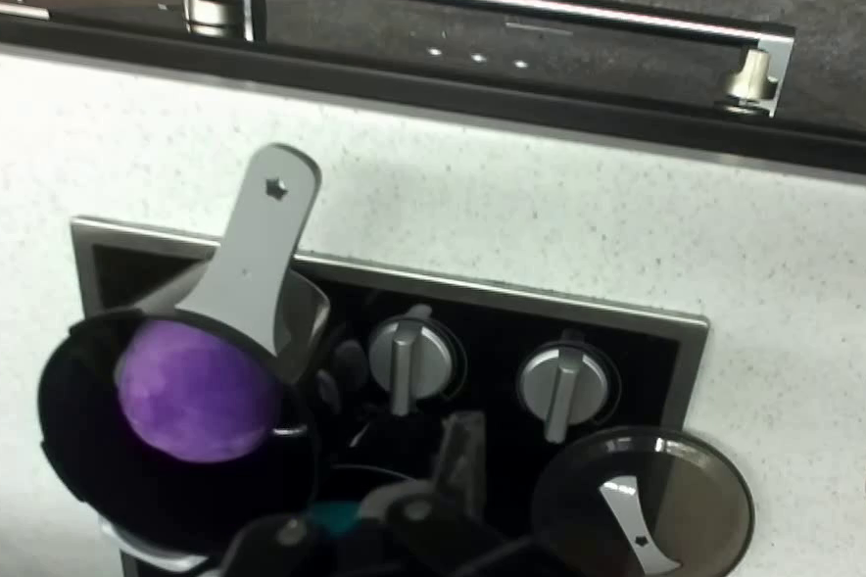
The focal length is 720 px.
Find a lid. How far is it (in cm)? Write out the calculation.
Location: (666, 511)
Edge pixels: (556, 454), (737, 563)
Size in pixels = √((737 − 556)² + (563 − 454)²) = 211 px
Real size ≈ 11.2 cm
Distance = focal length × real size / size in pixels = 720 × 11.2 / 211 = 38.2 cm
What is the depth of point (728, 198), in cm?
29.9
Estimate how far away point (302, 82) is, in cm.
43.1
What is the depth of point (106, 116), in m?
0.31
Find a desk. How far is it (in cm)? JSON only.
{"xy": [838, 305], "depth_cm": 31.8}
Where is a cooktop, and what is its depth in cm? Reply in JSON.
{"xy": [495, 335], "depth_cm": 33.7}
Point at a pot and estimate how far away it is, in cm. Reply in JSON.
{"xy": [192, 502], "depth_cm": 31.1}
